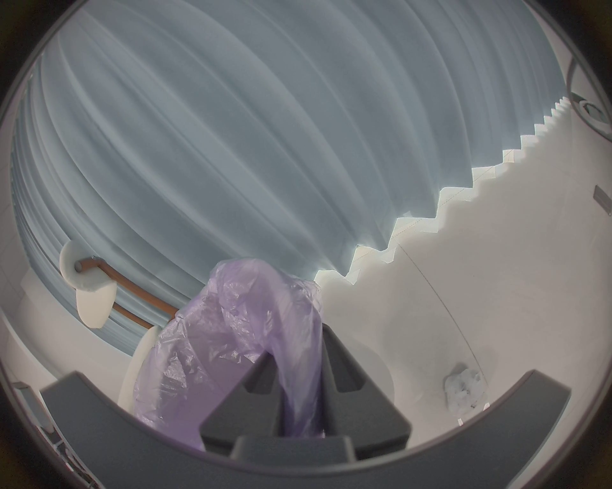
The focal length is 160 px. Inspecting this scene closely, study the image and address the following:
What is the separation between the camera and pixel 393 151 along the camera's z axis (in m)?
0.388

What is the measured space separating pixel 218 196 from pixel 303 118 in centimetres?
32.1

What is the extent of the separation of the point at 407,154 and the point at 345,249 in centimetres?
36.2

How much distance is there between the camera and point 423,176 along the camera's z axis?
1.275ft

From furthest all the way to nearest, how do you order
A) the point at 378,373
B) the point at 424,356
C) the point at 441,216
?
the point at 441,216
the point at 378,373
the point at 424,356

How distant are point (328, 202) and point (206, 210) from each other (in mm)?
371

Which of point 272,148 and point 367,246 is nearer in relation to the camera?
point 272,148

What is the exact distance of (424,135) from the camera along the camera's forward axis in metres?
0.373

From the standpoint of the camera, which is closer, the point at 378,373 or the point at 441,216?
the point at 378,373

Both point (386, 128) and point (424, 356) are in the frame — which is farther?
point (386, 128)

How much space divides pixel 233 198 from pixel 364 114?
0.446 m

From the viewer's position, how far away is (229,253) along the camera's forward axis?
2.008 ft

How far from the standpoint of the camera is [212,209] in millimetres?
436

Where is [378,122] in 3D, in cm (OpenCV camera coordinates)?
(19.1, -31.7, 34.2)

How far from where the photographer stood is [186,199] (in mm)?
385

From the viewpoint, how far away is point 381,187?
1.623 ft

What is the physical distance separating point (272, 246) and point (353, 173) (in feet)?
1.148

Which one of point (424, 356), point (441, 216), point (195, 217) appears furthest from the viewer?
point (441, 216)

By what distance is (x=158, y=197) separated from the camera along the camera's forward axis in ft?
1.458

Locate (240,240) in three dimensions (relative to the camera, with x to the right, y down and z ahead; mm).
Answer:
(-200, -12, 492)

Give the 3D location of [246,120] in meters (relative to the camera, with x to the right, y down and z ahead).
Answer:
(-0.147, -0.314, 0.342)

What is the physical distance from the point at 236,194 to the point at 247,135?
0.615ft

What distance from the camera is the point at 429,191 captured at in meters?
0.413
